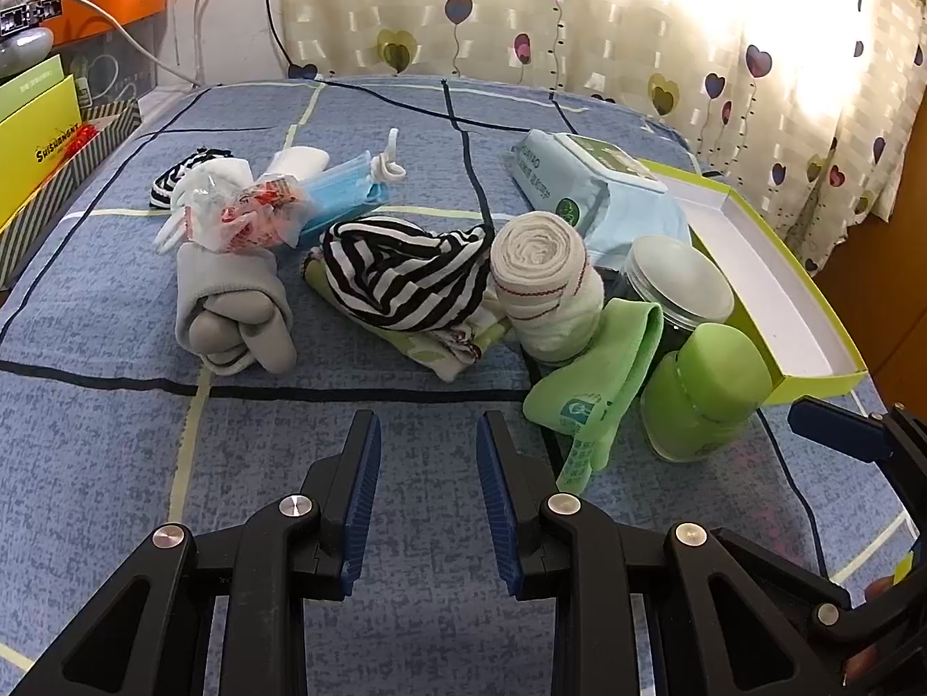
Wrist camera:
Of the two, the green cloth at x=583, y=400 and the black-and-white striped cloth at x=401, y=277, the farther is the black-and-white striped cloth.
The Euclidean distance from the black-and-white striped cloth at x=401, y=277 to the green cloth at x=583, y=400 measures 91 mm.
Measured along its longest side, the black-and-white striped cloth at x=401, y=277 is about 75 mm.
